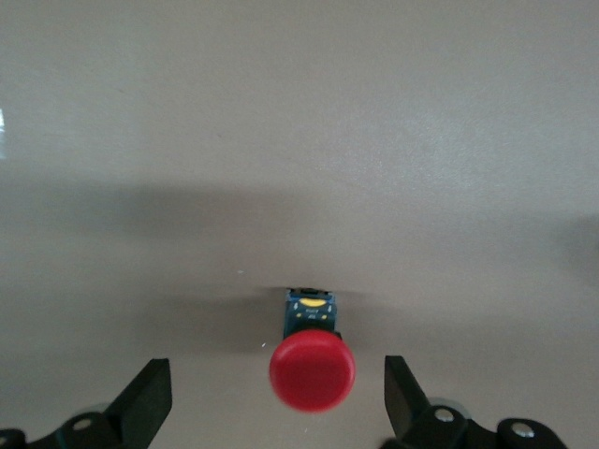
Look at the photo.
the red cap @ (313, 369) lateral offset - 0.6 in right
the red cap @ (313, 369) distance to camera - 6.5 in
